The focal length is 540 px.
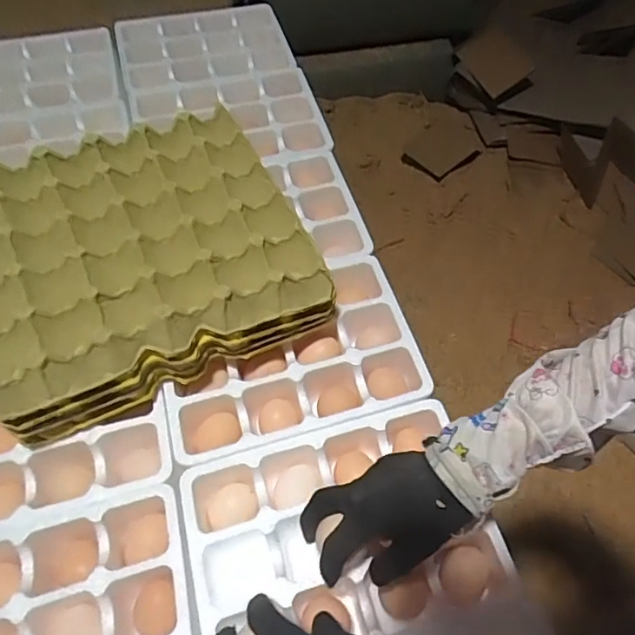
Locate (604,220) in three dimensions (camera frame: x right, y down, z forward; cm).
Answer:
(94.7, -32.1, 170.5)

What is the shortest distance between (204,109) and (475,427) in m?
0.614

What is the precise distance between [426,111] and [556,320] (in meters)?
0.963

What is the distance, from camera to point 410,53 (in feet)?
6.711

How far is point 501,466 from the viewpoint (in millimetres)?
339

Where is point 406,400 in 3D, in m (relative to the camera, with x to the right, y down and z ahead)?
(0.084, 0.078, 0.491)

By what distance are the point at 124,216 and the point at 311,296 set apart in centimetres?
19.5

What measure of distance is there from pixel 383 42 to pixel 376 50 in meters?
0.038

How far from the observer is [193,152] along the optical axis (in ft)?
1.944

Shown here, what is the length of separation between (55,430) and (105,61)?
615 millimetres

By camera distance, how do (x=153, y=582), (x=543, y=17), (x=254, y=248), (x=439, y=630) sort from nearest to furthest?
(x=439, y=630) < (x=153, y=582) < (x=254, y=248) < (x=543, y=17)

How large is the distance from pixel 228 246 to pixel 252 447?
20.1 cm

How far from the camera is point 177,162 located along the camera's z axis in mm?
599

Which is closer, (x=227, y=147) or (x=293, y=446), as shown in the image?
(x=293, y=446)

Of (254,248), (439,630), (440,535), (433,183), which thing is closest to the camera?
(440,535)

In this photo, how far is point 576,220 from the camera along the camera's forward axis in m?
1.724

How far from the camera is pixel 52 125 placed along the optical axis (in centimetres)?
78.4

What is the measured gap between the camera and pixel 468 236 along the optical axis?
67.75 inches

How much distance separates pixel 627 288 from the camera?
1.533 meters

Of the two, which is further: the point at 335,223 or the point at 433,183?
the point at 433,183

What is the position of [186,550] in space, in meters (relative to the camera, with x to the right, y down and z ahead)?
(-0.103, 0.185, 0.426)

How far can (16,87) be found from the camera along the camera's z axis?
84.4 cm

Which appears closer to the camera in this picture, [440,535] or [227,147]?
[440,535]
